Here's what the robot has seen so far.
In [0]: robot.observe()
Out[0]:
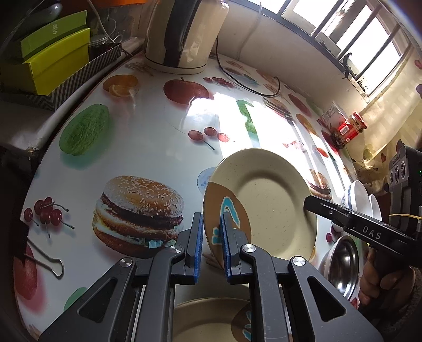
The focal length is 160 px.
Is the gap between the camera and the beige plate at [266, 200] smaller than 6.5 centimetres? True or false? false
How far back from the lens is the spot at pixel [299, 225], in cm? Maybe 16.1 centimetres.
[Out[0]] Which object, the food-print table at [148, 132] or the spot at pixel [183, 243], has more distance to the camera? the food-print table at [148, 132]
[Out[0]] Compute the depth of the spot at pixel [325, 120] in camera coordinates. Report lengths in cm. The depth is 44.3 centimetres.
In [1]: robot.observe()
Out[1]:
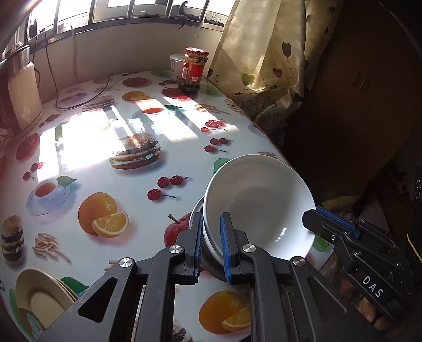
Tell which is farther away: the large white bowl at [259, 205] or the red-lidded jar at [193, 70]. The red-lidded jar lies farther out.
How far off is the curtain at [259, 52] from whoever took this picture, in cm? It's 42.0 centimetres away.
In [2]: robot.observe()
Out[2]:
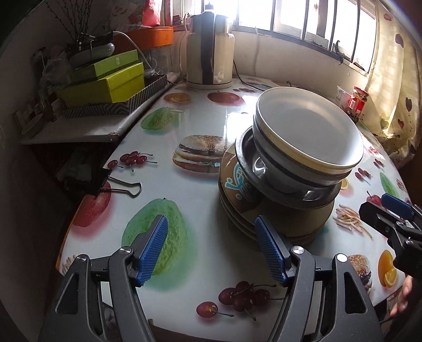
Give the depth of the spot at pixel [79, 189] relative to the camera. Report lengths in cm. About 56.0 centimetres.
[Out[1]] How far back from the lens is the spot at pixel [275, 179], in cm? Roughly 16.1 centimetres.
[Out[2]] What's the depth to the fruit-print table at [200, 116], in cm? Somewhere near 31.5 centimetres.
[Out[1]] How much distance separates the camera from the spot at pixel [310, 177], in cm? It's 92.3 centimetres away.
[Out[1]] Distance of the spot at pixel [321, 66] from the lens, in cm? 61.8 centimetres or so.
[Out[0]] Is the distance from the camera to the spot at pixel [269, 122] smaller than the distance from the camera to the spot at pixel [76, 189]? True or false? false
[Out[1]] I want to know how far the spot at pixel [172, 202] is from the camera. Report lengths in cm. I'd say 22.8 centimetres.
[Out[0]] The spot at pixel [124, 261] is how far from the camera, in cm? The depth is 6.4 centimetres.
